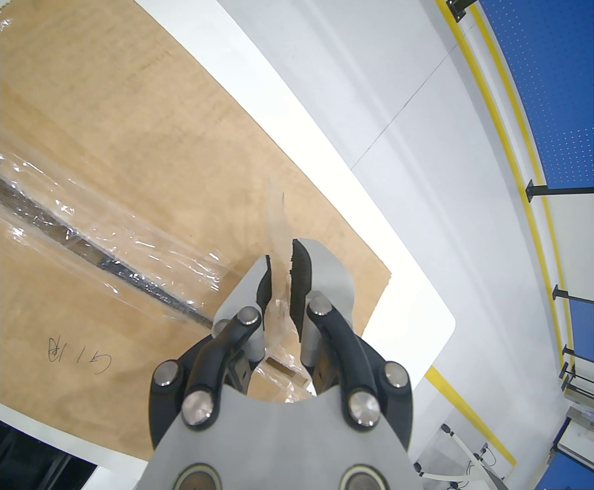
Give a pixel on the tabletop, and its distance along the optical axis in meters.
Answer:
[324,153], 0.356 meters

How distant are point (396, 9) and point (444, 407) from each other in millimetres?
2549

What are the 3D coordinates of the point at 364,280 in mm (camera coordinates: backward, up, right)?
(-207, -32, 66)

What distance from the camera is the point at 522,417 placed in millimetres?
2265

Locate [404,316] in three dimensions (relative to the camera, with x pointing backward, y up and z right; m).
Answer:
(-0.462, -0.144, 0.230)

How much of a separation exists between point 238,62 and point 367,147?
94.6 centimetres

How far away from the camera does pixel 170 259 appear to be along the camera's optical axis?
0.475 feet

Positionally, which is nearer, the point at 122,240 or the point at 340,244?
the point at 122,240

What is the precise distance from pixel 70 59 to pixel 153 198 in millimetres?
90

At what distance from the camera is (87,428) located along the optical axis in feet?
0.453

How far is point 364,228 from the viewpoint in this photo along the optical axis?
39.8cm

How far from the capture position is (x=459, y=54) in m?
1.280

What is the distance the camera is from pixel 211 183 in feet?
0.493

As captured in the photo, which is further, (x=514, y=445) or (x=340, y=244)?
(x=514, y=445)

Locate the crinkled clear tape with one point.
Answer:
[138, 259]

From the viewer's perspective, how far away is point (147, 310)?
0.472 feet

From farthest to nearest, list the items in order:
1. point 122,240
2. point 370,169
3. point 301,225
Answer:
1. point 370,169
2. point 301,225
3. point 122,240

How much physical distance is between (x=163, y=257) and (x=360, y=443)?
5.47 inches

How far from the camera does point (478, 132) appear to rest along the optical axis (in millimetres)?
1408

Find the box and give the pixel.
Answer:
(115, 139)
